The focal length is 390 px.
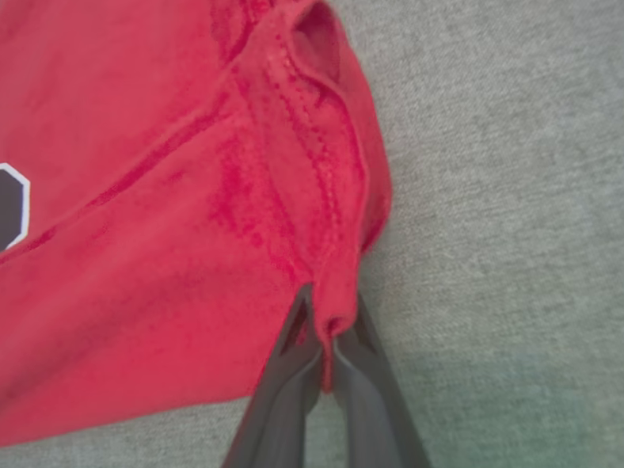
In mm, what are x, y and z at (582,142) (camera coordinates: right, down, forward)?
(61, -21, 88)

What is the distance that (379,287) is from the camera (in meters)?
0.097

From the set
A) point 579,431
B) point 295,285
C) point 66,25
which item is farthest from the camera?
point 66,25

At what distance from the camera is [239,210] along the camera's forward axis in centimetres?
11.1

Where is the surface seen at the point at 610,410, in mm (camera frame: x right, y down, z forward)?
(60, 36, 74)

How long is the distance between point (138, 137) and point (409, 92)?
3.47 inches

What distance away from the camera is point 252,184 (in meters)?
0.112

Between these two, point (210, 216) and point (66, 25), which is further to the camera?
point (66, 25)

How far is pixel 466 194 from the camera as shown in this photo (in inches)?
3.71

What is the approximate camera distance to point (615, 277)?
7.9 centimetres

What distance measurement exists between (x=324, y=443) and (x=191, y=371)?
0.139 ft

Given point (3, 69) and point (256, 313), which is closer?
point (256, 313)

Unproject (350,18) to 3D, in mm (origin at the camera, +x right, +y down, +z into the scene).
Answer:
(12, -65, 121)

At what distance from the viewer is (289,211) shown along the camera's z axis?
0.104 m

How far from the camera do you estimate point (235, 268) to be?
10.8 centimetres

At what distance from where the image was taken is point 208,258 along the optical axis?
0.110m

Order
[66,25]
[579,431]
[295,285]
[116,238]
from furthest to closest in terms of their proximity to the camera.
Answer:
[66,25], [116,238], [295,285], [579,431]

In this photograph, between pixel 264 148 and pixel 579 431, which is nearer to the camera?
pixel 579 431

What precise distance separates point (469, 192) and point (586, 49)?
4.4 cm

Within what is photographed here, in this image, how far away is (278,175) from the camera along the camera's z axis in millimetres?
107

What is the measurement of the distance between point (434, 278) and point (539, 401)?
3.4 centimetres

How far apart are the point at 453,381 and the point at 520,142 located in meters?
0.058

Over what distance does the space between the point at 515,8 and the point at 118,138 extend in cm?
12.7
